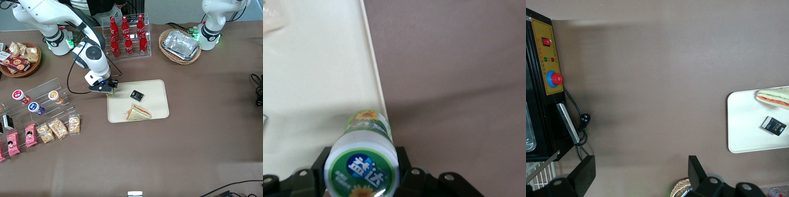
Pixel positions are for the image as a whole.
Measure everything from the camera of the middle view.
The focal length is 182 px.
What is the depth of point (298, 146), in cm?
23.3
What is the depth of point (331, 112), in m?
0.227
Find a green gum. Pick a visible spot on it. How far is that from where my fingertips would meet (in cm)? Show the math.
Where the fingertips would meet: pixel (365, 153), depth ≈ 15.5 cm
Green gum: pixel (362, 166), depth ≈ 12.1 cm
Forward = object depth - fingertip depth = 12.1 - 15.5 = -3.4 cm
Right of the fingertips ≈ 0.0 cm
Down from the fingertips ≈ -0.3 cm
Total distance = √(forward² + right² + down²) = √((-3.4)² + 0.0² + (-0.3)²) = 3.4 cm
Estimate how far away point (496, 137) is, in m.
0.231
